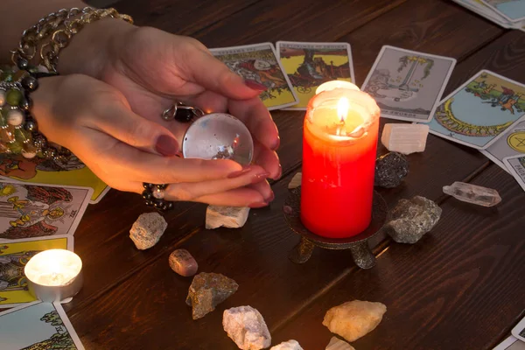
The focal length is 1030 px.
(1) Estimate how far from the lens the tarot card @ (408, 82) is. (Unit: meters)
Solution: approx. 0.95 m
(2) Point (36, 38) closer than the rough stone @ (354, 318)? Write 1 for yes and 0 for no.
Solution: 0
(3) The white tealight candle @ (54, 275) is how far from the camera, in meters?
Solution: approx. 0.75 m
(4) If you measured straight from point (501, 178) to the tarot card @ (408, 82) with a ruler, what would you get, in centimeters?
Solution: approx. 16 cm
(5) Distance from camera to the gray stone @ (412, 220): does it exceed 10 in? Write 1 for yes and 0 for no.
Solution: 1
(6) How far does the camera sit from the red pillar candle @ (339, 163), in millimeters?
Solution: approx. 693 mm
